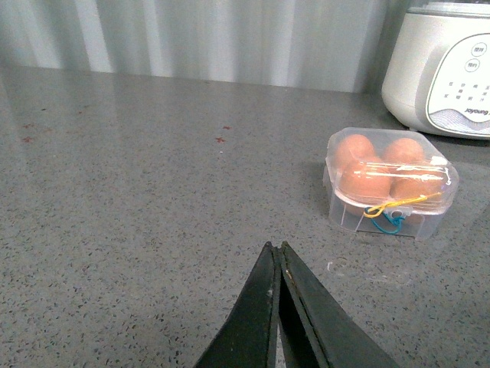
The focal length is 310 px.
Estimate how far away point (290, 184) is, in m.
0.337
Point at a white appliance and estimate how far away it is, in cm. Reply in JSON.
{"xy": [436, 84], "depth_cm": 42.2}
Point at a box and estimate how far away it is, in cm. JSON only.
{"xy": [392, 185], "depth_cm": 25.0}
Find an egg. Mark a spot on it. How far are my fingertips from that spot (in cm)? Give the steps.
Where the fingertips would meet: pixel (271, 253), depth: about 10.2 cm
Egg: pixel (356, 147), depth: about 28.8 cm
Forward = object depth - fingertip depth = 28.8 - 10.2 = 18.6 cm
Right of the fingertips: about 9.7 cm
Down from the fingertips: about -6.0 cm
Distance = sqrt(forward^2 + right^2 + down^2) = sqrt(18.6^2 + 9.7^2 + (-6.0)^2) = 21.8 cm
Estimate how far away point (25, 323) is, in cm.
18.5
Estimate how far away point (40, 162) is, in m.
0.350
